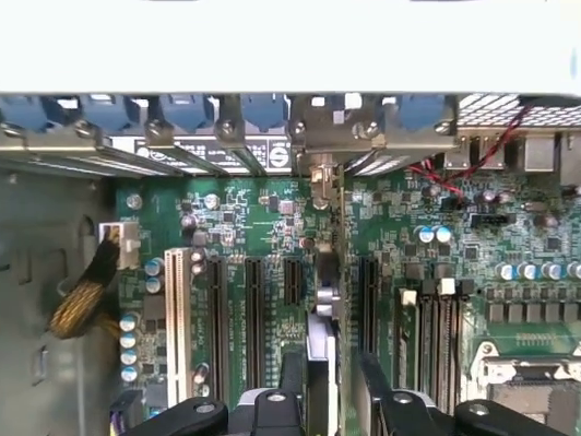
the CPU socket at [526, 379] camera range - 9.1 in
depth of the spot at pixel [14, 43] - 3.1 in
the spot at pixel [271, 105] observed depth - 4.3 in
distance from camera to the spot at pixel [143, 267] - 9.1 in
depth of the spot at pixel [393, 54] - 3.2 in
distance from the spot at pixel [393, 54] to the CPU socket at [526, 379] - 8.8 in
range to the spot at pixel [164, 345] - 9.2 in
